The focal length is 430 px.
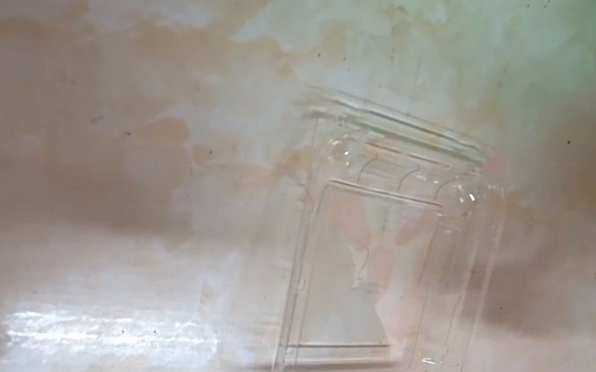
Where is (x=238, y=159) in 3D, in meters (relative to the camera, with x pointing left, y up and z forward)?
(0.019, 0.007, 0.137)

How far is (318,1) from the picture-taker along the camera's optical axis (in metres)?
0.14

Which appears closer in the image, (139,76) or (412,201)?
(139,76)

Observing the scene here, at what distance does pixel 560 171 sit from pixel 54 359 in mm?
241

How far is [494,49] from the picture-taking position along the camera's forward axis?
198 mm

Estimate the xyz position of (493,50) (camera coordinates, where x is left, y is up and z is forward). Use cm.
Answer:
(-7.0, 4.6, 19.7)

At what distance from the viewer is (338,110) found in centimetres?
15.7

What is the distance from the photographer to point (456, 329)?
9.11 inches

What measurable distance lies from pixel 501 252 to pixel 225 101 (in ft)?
0.55

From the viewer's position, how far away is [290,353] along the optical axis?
0.552ft

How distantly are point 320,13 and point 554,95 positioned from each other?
0.435 ft

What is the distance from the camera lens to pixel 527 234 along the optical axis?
0.25m

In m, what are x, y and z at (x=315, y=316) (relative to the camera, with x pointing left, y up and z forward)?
(-0.006, -0.048, 0.172)

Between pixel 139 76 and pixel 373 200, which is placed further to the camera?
pixel 373 200

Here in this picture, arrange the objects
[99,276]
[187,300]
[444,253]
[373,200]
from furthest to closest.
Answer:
[444,253] > [373,200] > [187,300] > [99,276]

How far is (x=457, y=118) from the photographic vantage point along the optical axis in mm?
194

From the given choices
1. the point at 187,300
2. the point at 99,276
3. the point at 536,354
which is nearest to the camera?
the point at 99,276

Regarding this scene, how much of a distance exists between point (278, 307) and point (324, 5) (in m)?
0.09

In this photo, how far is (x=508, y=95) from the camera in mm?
209

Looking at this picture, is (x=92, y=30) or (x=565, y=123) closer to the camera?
(x=92, y=30)

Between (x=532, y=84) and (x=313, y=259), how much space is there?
0.393ft

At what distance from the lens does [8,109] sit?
9.4cm

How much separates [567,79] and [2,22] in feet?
0.74
